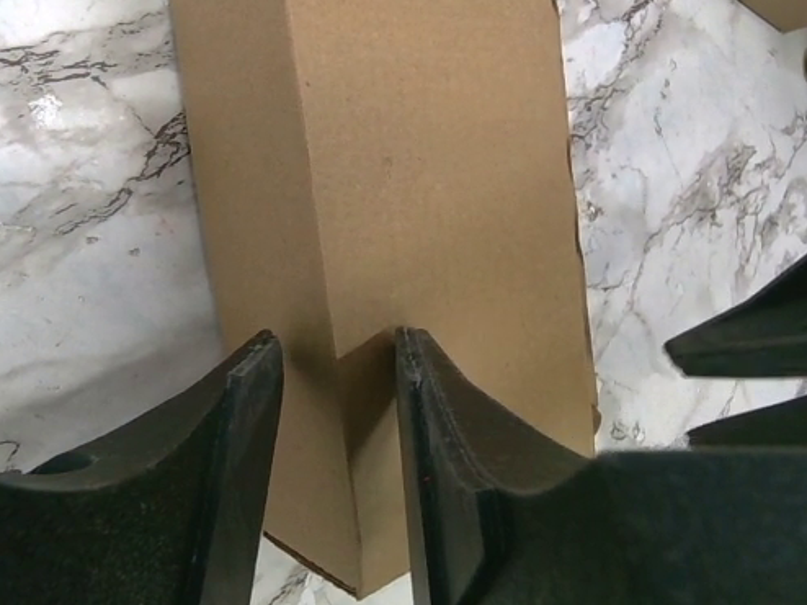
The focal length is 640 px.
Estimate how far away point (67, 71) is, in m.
0.156
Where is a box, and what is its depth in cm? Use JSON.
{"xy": [365, 8], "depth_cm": 14.1}
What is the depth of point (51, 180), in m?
0.154
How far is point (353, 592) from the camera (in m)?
0.148
